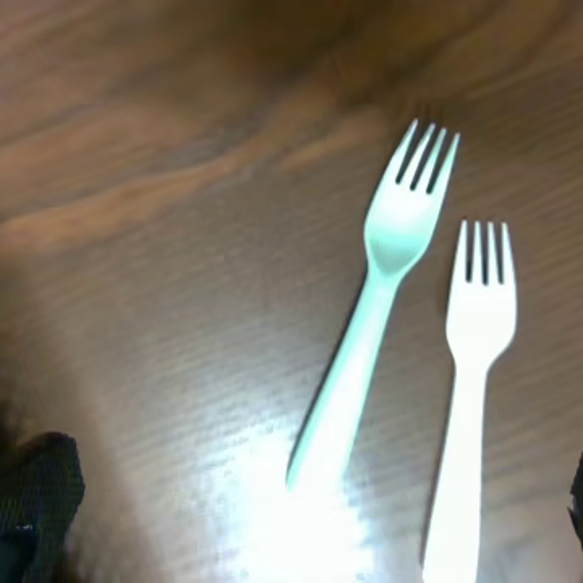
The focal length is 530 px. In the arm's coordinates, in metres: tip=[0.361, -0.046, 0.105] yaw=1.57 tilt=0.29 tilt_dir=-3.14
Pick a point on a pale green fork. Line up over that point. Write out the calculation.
Pale green fork: pixel (374, 308)
Going straight down, the gripper lands at: (323, 338)
Offset right in the picture ≈ 0.019 m
Offset up in the picture ≈ 0.013 m
Picture right, in the arm's axes = (cos(yaw), sin(yaw)) = (cos(1.57), sin(1.57)) = (0.001, 1.000)
Picture up, in the arm's axes = (-sin(yaw), cos(yaw)) = (-1.000, 0.001)
Move = offset right · picture right + offset up · picture up = 0.019 · (0.001, 1.000) + 0.013 · (-1.000, 0.001) = (-0.013, 0.019) m
Goal = tip + move = (0.361, -0.046) + (-0.013, 0.019) = (0.348, -0.027) m
Length of the move = √((-0.013)² + 0.019²) = 0.023 m
Lined up before moving (within 0.02 m)? 0.023 ≥ 0.02, so no
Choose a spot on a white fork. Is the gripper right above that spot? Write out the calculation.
White fork: pixel (467, 389)
Going straight down, the gripper lands at: (323, 338)
Offset right in the picture ≈ 0.057 m
Offset up in the picture ≈ -0.020 m
Picture right, in the arm's axes = (cos(yaw), sin(yaw)) = (cos(1.57), sin(1.57)) = (0.001, 1.000)
Picture up, in the arm's axes = (-sin(yaw), cos(yaw)) = (-1.000, 0.001)
Move = offset right · picture right + offset up · picture up = 0.057 · (0.001, 1.000) + (-0.020) · (-1.000, 0.001) = (0.020, 0.057) m
Goal = tip + move = (0.361, -0.046) + (0.020, 0.057) = (0.381, 0.011) m
Length of the move = √(0.020² + 0.057²) = 0.060 m
Lined up (within 0.02 m)? 0.060 ≥ 0.02, so no
